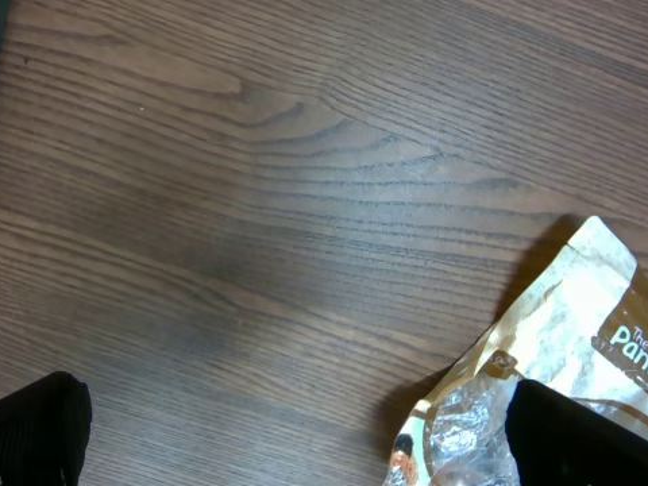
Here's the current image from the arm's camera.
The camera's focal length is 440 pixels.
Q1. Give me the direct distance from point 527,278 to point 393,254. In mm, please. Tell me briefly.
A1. Straight-line distance, point 527,278 to point 393,254: 92 millimeters.

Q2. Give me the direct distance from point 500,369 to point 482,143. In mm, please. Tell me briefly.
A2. Straight-line distance, point 500,369 to point 482,143: 144 millimeters.

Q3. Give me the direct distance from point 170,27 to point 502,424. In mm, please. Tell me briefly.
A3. Straight-line distance, point 170,27 to point 502,424: 321 millimeters.

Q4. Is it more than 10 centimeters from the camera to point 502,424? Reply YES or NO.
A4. YES

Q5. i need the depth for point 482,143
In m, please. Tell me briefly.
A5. The camera sees point 482,143 at a depth of 0.286 meters.

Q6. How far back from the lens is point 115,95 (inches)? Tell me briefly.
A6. The estimated depth of point 115,95 from the camera is 10.1 inches.

